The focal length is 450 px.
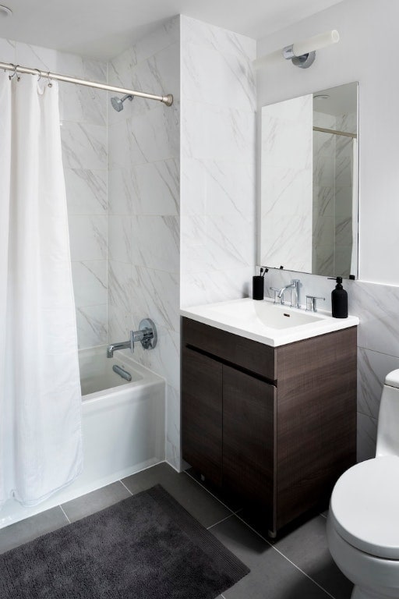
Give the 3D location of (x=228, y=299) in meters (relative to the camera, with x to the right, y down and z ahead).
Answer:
(0.17, 0.00, 2.54)

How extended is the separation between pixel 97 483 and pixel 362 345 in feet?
4.97

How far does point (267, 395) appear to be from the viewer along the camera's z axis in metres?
1.82

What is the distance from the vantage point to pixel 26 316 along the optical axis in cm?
186

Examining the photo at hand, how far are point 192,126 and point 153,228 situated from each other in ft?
1.88

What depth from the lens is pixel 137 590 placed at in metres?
1.67

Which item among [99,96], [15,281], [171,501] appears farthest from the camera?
[99,96]

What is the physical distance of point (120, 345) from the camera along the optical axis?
8.34 ft

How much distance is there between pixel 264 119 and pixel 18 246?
152cm

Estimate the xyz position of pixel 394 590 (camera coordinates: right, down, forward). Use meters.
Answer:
(0.54, 0.80, 1.23)

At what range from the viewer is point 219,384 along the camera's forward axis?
210cm

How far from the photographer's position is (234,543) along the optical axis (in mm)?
1911

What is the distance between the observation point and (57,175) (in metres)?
1.90

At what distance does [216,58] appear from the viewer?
2.34 metres

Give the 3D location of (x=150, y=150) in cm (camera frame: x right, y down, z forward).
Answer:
(-28, -83, 249)

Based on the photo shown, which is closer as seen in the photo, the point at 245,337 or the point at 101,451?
the point at 245,337

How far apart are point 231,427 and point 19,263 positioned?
1.17 m

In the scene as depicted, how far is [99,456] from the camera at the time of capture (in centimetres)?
233

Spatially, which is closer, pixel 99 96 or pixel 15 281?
pixel 15 281

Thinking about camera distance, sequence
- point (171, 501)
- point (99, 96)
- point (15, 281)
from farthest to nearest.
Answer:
1. point (99, 96)
2. point (171, 501)
3. point (15, 281)

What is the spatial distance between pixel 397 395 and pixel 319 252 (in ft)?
2.77

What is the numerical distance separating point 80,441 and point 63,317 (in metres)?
0.61

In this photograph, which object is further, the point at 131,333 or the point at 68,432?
the point at 131,333
